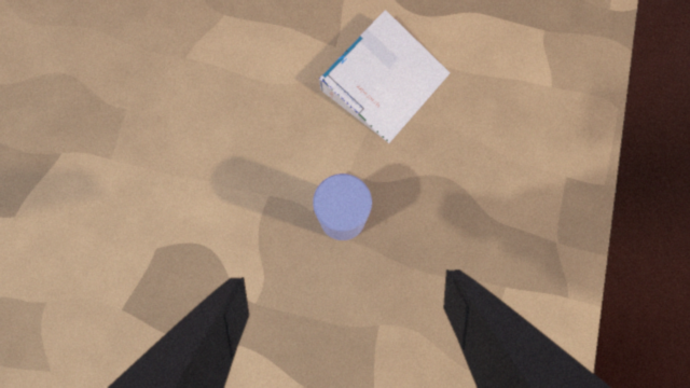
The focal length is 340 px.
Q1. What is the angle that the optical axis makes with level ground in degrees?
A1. 77 degrees

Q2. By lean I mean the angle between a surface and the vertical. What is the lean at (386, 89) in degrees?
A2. 77 degrees

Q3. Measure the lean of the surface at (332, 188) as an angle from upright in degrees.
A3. 90 degrees

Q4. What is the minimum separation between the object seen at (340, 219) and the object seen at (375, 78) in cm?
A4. 5.6 centimeters

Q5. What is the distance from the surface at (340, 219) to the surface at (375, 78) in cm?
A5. 14.2 centimeters

